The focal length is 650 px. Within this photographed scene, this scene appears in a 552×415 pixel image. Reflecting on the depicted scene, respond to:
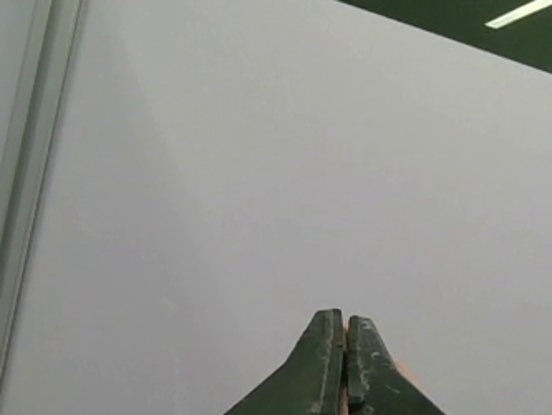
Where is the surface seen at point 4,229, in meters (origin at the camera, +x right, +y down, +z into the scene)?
(-0.225, 0.020, 0.567)

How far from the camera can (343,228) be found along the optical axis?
24.23 inches

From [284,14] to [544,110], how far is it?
0.899 ft

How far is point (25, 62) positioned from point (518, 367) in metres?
0.54

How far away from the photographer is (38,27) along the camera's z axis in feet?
1.84

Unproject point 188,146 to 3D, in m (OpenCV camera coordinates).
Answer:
(-0.077, -0.053, 0.599)

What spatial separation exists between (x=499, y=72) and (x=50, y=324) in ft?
1.59

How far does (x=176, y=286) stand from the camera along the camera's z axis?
0.60 m

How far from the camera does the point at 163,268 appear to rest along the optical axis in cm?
60.3

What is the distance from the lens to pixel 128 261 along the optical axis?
60.0 cm

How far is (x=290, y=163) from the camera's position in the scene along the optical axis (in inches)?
23.95

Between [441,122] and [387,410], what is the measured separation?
56.3 centimetres

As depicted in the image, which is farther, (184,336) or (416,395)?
(184,336)

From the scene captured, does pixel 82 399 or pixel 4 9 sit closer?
pixel 4 9

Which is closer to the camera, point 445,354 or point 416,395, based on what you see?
point 416,395

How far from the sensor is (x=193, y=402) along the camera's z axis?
612 millimetres

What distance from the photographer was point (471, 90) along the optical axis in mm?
623

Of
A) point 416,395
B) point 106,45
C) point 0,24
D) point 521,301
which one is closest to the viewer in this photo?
point 416,395

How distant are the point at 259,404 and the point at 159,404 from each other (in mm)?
549

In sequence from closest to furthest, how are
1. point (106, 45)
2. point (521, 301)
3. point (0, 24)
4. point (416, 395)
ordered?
1. point (416, 395)
2. point (0, 24)
3. point (106, 45)
4. point (521, 301)

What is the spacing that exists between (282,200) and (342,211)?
0.06 meters

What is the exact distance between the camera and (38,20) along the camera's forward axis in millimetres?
560

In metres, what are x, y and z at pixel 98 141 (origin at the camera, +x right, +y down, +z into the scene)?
(-0.153, -0.056, 0.591)
